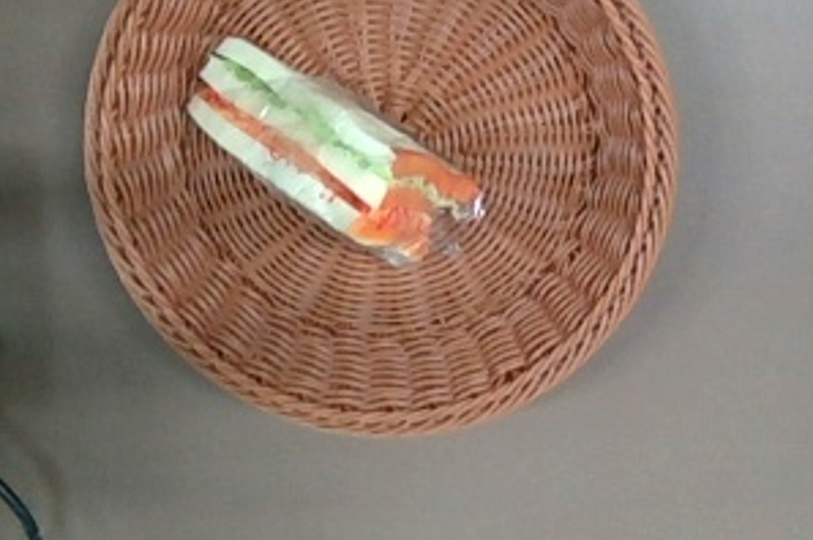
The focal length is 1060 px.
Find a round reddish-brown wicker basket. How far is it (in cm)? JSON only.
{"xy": [170, 271], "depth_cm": 54.7}
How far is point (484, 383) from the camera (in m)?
0.553
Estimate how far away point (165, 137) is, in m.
0.548
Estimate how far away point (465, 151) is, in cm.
55.9
